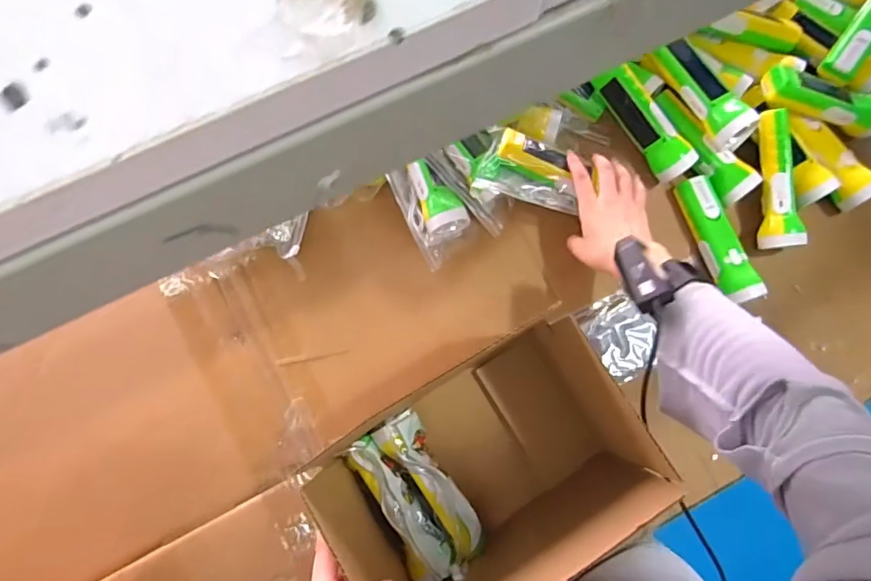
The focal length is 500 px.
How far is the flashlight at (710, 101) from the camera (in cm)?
61.8
